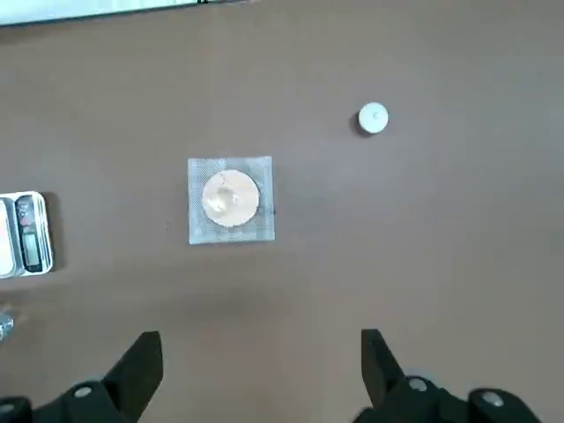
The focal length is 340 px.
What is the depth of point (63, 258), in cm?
62.8
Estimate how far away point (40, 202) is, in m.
0.603
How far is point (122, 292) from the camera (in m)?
0.632
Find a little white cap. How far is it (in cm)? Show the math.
Position in the image: (372, 118)
Edges: (357, 118), (388, 118)
Span in pixels = 388 - 357 = 31 px
Real span ≈ 5.4 cm
Distance = focal length · real span / span in pixels = 340 · 5.4 / 31 = 59.2 cm
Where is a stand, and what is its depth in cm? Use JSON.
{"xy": [230, 199], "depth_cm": 49.9}
